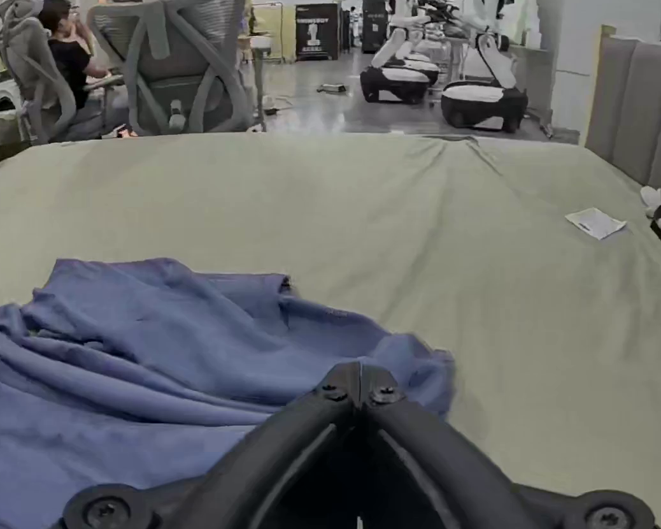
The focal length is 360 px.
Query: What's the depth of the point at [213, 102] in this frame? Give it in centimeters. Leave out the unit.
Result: 114.0
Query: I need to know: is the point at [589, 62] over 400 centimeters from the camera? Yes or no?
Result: No.
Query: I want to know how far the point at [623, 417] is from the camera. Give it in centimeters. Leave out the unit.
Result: 24.5
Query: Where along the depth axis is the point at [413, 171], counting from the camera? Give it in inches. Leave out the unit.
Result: 28.3
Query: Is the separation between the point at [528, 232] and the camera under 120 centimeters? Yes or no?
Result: Yes.
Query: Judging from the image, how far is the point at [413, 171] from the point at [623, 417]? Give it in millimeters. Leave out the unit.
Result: 595
